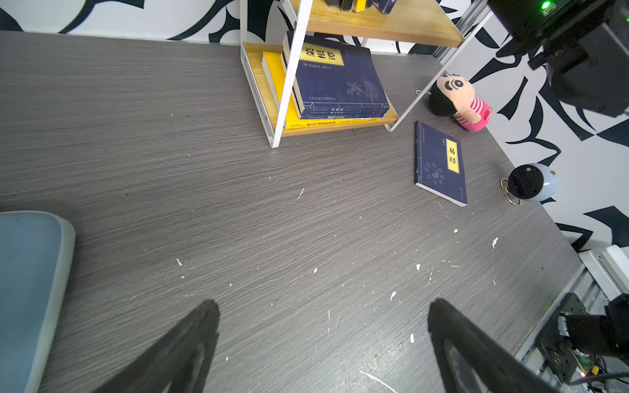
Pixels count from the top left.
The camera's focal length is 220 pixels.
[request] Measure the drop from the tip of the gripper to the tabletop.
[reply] 8.8 inches
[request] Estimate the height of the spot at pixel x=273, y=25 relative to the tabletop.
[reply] 0.8 inches
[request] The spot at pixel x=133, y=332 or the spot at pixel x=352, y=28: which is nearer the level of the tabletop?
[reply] The spot at pixel x=133, y=332
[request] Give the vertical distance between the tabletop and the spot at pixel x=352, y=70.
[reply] 3.3 inches
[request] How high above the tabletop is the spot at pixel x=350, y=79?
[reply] 3.2 inches
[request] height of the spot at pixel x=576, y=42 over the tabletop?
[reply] 11.6 inches
